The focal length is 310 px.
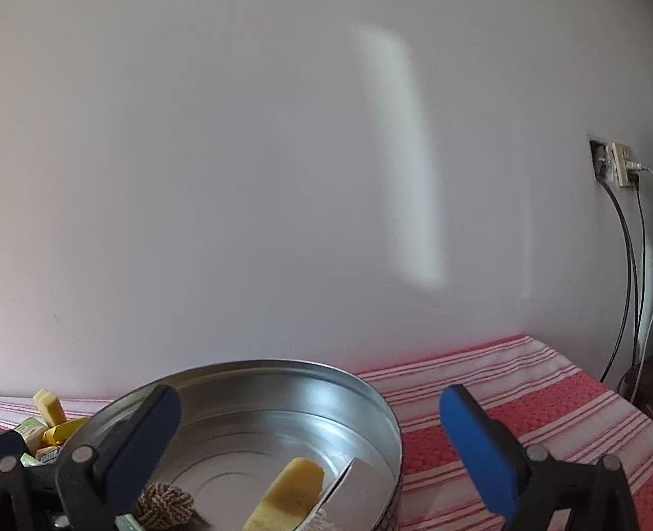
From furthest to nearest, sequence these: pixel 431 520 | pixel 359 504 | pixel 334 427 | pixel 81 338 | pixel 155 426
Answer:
pixel 81 338
pixel 334 427
pixel 431 520
pixel 359 504
pixel 155 426

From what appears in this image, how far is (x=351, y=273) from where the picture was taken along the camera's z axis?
0.365 metres

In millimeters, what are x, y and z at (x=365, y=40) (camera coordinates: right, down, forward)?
(53, -288, 321)

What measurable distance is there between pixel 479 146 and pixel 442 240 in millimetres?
140

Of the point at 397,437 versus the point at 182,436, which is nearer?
the point at 397,437

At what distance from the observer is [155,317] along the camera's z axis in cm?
34.9

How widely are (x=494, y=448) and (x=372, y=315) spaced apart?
31.1cm

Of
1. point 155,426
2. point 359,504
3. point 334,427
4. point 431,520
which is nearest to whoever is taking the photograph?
point 155,426

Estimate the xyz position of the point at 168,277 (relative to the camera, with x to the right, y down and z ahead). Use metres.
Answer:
(-0.191, 0.012, 0.344)

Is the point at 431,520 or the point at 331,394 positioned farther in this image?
the point at 331,394

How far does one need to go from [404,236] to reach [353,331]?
131mm

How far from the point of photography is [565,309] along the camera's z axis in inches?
16.12

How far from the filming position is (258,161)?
335 millimetres

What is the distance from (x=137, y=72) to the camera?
29.5 centimetres

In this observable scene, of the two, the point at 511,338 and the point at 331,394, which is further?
the point at 511,338

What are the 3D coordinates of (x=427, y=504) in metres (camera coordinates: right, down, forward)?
(0.076, 0.166, 0.164)

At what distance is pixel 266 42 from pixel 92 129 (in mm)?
251

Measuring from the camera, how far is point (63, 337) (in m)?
0.339

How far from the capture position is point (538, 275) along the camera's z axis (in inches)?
15.45

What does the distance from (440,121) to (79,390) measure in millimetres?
658

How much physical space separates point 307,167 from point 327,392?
0.241 m

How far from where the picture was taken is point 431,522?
0.148 meters

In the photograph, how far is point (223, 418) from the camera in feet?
0.915
